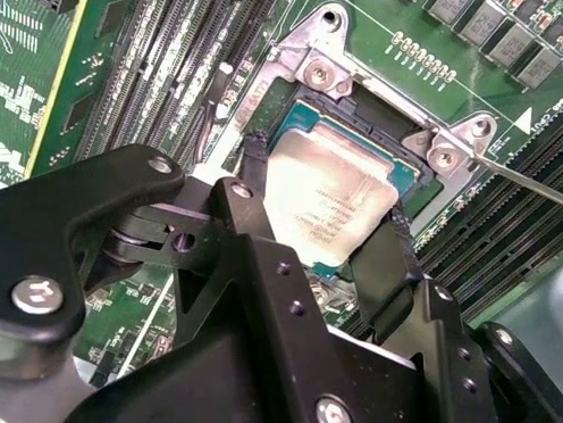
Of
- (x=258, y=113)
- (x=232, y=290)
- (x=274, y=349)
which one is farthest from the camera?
(x=258, y=113)

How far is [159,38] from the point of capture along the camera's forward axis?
0.130 meters

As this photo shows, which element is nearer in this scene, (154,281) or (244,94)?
(244,94)

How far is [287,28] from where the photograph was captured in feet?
0.419

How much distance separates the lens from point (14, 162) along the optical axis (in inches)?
6.29

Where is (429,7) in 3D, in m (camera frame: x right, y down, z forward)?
(0.039, -0.054, 0.120)

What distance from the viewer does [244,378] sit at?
6.8 cm

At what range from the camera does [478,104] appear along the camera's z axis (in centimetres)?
13.5

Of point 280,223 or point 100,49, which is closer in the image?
point 100,49

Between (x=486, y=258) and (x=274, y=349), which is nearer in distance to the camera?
(x=274, y=349)

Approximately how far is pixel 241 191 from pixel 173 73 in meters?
0.049

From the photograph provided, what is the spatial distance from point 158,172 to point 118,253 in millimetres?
20

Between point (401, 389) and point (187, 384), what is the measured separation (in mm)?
42

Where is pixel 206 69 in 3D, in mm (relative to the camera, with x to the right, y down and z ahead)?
(-22, -42, 134)

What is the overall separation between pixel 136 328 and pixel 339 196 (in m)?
0.116

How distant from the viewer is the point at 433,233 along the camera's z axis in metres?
0.159

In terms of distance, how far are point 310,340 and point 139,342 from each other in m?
0.153

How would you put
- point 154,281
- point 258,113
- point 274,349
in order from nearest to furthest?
point 274,349 → point 258,113 → point 154,281

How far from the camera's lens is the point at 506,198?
0.491 ft

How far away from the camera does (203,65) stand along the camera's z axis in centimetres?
13.4

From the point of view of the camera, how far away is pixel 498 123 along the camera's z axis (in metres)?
0.137

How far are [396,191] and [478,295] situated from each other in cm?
6.0

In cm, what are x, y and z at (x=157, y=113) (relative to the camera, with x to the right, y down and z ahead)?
(-3.9, -3.1, 14.2)
